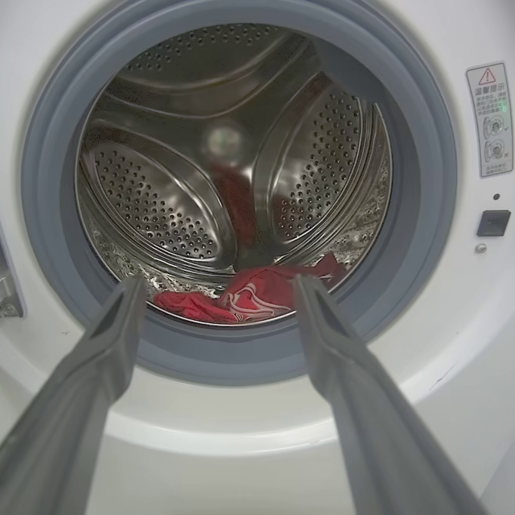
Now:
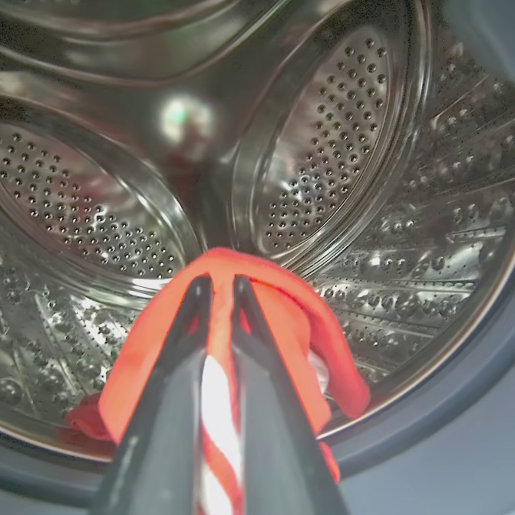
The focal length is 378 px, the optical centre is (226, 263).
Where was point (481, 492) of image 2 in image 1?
[372, 294]
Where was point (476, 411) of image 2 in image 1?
[372, 260]
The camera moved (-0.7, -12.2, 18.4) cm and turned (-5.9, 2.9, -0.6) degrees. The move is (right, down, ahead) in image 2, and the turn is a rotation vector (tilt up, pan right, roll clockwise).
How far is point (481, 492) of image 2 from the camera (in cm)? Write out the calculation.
Match in image 1: (372, 294)
Lens distortion: too large to triangulate
Estimated depth ≈ 18.3 cm
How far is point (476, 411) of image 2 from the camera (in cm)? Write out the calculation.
Match in image 1: (372, 260)
Lens distortion: too large to triangulate
Estimated depth ≈ 20.1 cm
